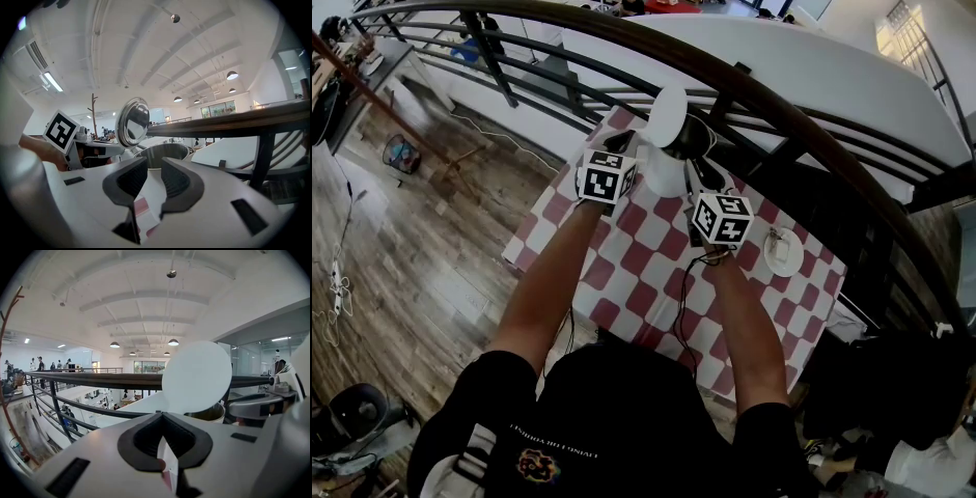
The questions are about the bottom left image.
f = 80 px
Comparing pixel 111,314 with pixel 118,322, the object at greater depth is pixel 118,322.
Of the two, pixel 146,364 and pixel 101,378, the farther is pixel 146,364.
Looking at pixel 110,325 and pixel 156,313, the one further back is pixel 110,325.
